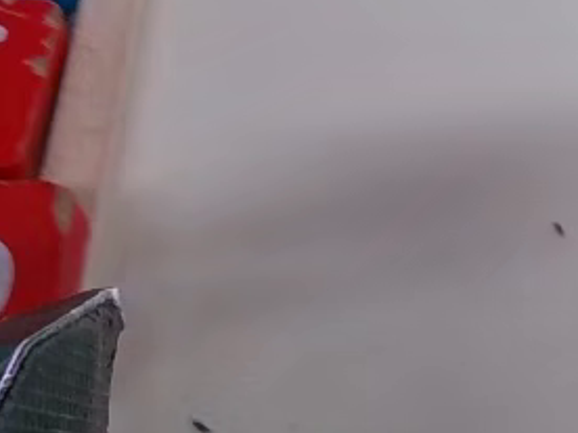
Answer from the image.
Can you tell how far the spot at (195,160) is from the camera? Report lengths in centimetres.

13.2 cm

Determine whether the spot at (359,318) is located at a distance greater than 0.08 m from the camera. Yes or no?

yes

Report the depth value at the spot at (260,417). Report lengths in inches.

4.6 in

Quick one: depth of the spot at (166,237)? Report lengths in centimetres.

12.6 cm

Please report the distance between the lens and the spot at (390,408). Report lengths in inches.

4.7 in

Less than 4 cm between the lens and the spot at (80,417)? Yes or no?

no

